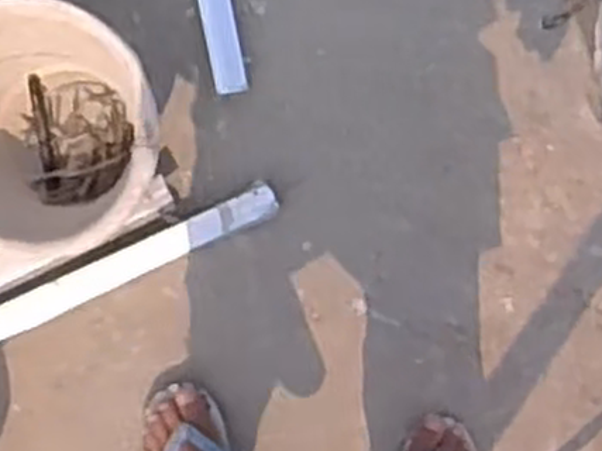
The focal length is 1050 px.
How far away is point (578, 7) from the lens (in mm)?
1325

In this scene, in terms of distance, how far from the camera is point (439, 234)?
130.1cm

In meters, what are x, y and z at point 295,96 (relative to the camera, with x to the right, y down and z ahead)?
(-0.003, -0.156, 1.288)

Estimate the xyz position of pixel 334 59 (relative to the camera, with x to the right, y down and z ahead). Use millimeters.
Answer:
(45, -203, 1299)

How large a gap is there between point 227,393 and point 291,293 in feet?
0.478

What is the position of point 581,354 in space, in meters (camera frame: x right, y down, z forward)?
(0.357, 0.164, 1.288)

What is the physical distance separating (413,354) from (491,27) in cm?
42.1

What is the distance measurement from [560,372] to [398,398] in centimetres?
20.8

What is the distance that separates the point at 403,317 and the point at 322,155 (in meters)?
0.225

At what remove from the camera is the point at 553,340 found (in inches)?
50.76

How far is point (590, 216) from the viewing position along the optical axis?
4.241ft

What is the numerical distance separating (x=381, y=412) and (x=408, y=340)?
0.314 feet

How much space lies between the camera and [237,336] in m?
1.295

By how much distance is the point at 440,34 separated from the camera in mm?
1303

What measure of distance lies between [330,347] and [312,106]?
0.298 meters

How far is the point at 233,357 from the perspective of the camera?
1296mm

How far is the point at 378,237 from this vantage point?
1299 mm

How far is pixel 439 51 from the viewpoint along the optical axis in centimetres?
130.4
